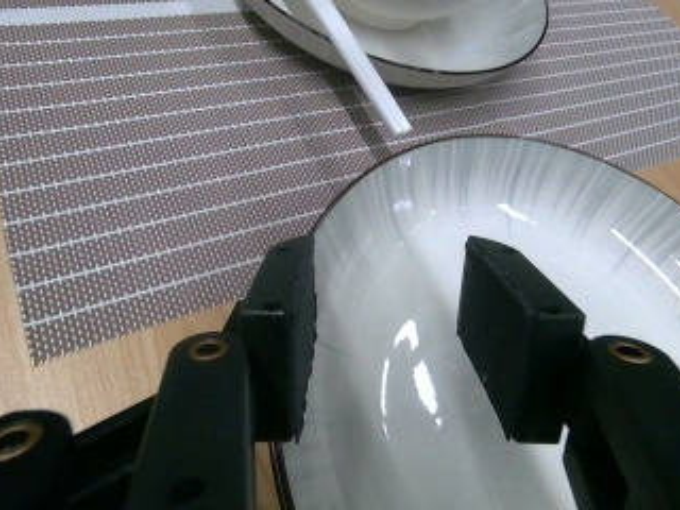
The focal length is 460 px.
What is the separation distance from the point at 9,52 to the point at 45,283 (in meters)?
0.110

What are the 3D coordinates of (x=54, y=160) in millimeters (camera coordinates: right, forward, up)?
(-105, 168, 35)

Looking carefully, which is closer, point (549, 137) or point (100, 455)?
point (100, 455)

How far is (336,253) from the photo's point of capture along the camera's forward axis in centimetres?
13.8

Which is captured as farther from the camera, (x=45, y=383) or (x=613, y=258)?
(x=613, y=258)

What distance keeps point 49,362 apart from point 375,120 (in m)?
0.163

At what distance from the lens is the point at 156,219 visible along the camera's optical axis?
166 millimetres

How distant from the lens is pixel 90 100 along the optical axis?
186 mm

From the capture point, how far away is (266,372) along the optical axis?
0.077 metres

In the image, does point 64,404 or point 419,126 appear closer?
point 64,404

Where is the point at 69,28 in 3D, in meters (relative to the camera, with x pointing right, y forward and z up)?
(-0.119, 0.202, 0.100)

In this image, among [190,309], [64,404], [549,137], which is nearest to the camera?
[64,404]

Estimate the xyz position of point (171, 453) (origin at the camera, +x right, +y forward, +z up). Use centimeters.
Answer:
(-1.9, 5.3, -2.3)

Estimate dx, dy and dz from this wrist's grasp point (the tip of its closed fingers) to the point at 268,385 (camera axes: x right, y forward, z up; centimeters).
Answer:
(-2.2, -3.4, -1.4)

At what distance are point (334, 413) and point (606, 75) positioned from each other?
11.14 inches

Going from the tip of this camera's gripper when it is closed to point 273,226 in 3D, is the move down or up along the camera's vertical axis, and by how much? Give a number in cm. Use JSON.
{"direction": "up", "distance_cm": 1.9}

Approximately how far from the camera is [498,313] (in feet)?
0.281

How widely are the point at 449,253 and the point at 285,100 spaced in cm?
10.5

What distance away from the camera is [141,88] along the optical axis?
19.5 centimetres

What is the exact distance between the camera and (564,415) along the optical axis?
0.078 meters

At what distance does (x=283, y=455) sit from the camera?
0.093m

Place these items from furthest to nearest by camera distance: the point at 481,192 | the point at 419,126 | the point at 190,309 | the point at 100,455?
1. the point at 419,126
2. the point at 481,192
3. the point at 190,309
4. the point at 100,455

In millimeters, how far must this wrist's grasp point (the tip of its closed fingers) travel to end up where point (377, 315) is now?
39

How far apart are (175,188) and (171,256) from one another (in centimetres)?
2.9

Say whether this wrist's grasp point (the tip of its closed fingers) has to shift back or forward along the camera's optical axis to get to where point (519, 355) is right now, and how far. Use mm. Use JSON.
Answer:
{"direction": "back", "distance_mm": 34}

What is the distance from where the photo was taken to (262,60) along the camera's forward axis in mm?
221

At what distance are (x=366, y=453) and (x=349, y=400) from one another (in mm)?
15
